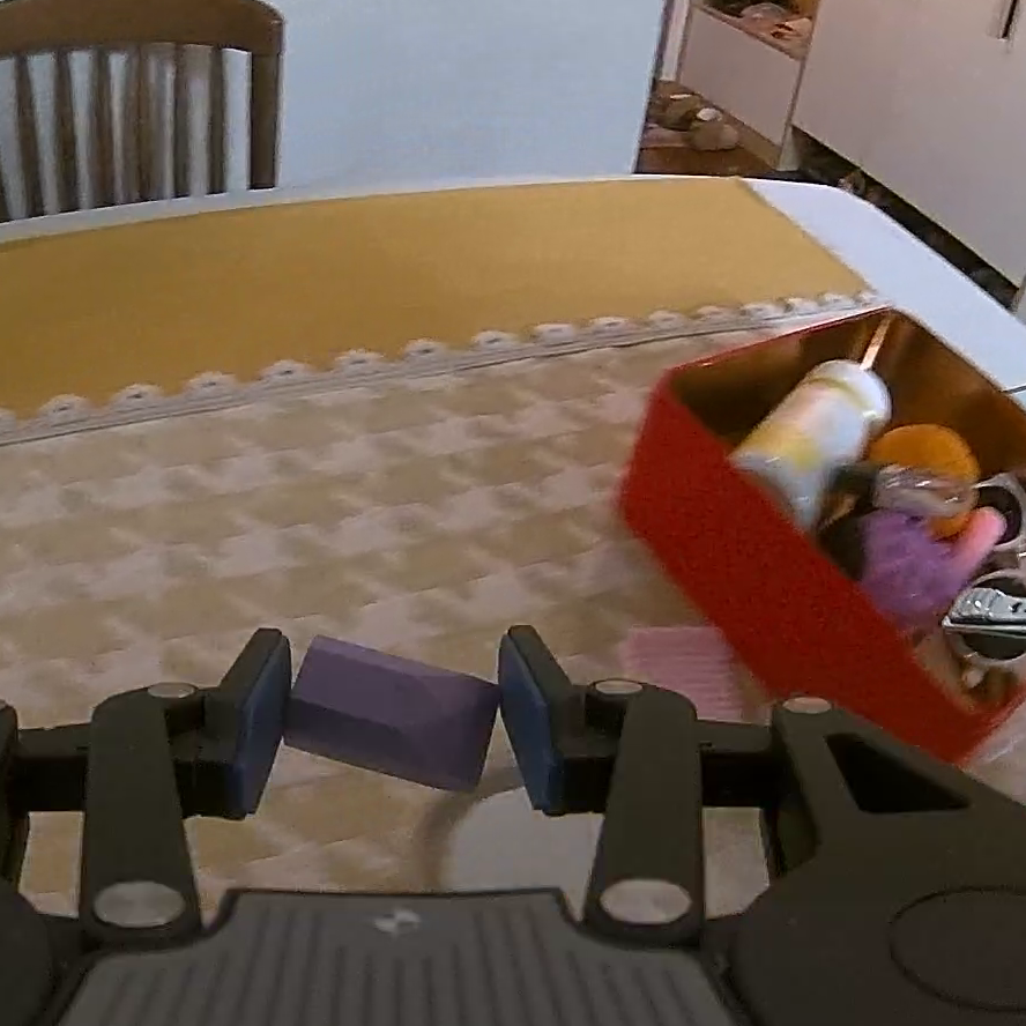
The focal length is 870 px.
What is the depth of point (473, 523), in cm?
34.3
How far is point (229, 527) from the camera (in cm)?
33.2
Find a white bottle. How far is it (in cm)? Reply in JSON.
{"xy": [829, 421], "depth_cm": 32.1}
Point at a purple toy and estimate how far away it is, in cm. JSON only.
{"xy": [366, 708], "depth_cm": 12.7}
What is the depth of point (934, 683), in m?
0.216
